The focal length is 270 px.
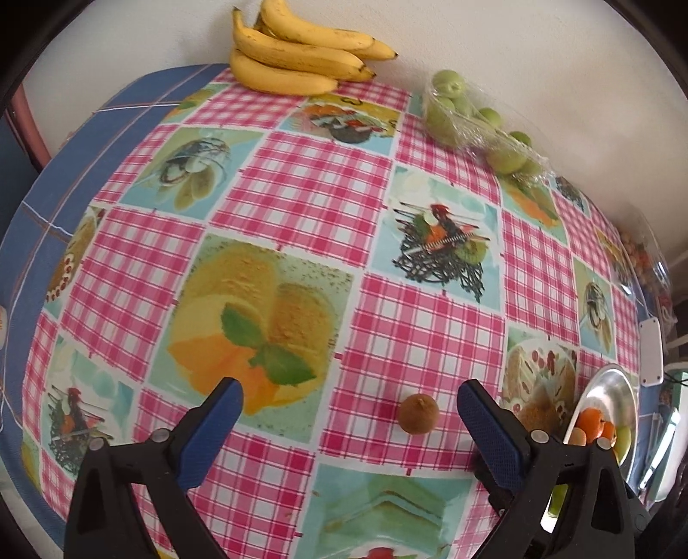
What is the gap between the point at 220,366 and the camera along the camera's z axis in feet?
0.48

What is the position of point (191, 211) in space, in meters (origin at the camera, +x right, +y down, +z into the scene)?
(-0.126, -0.073, 0.175)

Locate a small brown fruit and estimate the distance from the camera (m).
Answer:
(418, 413), 0.137 m

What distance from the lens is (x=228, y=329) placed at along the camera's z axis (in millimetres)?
154

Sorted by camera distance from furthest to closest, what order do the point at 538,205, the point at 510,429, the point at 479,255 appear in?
the point at 538,205, the point at 479,255, the point at 510,429

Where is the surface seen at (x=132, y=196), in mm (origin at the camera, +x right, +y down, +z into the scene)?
(-202, -100, 170)

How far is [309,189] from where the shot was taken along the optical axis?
19.8cm

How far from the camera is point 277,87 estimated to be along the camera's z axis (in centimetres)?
23.1

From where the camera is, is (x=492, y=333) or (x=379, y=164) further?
(x=379, y=164)

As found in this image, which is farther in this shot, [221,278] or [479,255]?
[479,255]

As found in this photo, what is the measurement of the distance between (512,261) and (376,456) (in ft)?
0.67

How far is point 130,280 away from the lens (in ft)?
0.49

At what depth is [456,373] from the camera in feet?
0.56

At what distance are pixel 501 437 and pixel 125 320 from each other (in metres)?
0.23

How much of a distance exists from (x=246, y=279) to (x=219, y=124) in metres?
0.20

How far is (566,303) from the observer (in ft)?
0.70

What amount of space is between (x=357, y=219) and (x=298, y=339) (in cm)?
10.1

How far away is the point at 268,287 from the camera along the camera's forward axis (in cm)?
16.7
